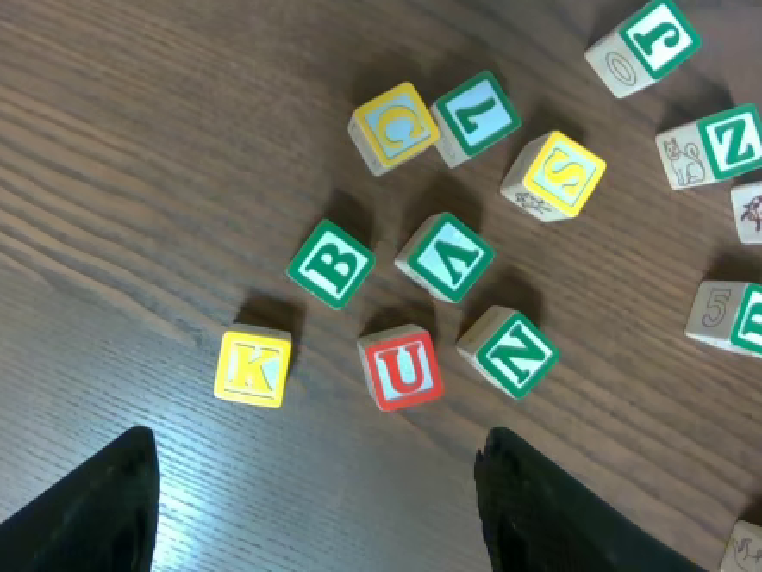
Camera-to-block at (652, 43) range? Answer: 25.2 cm
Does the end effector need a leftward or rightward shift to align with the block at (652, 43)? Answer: right
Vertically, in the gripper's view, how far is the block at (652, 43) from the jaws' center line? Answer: up 5.1 cm
